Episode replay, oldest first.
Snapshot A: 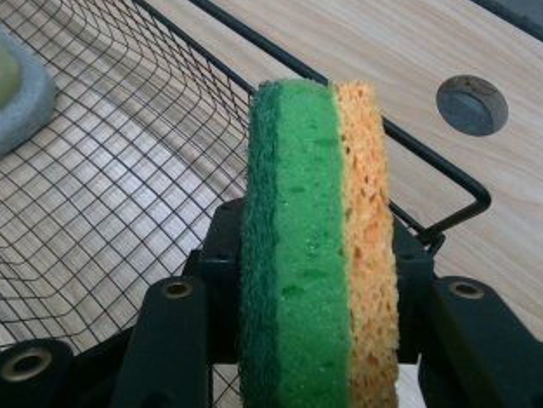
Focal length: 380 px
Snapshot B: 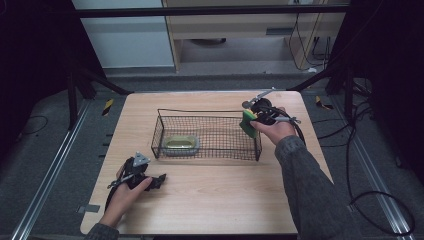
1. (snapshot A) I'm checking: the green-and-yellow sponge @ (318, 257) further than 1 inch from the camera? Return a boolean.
True
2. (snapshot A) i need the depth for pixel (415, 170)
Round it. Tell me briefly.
In camera coordinates, pixel (415, 170) has a depth of 9 inches.
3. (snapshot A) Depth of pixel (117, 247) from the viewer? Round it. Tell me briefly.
Pixel (117, 247) sits 8 inches from the camera.
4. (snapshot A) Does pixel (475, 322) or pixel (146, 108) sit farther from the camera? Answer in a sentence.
As for pixel (475, 322) and pixel (146, 108), the farther away is pixel (146, 108).
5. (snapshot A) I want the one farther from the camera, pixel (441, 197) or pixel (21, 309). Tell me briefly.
For pixel (441, 197) versus pixel (21, 309), the deeper object is pixel (441, 197).
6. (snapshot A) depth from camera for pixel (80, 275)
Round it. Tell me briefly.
The range from the camera to pixel (80, 275) is 8 inches.
